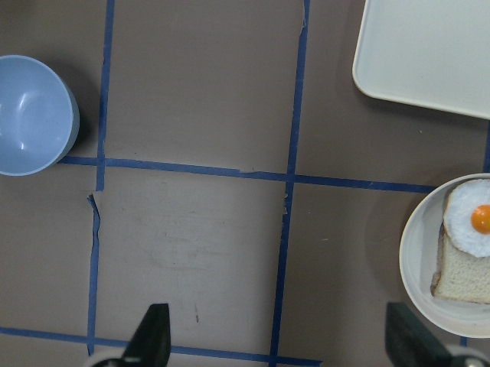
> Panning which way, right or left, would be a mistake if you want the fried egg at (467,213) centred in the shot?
Left.
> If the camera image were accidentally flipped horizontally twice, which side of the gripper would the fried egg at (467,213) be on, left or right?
Right.
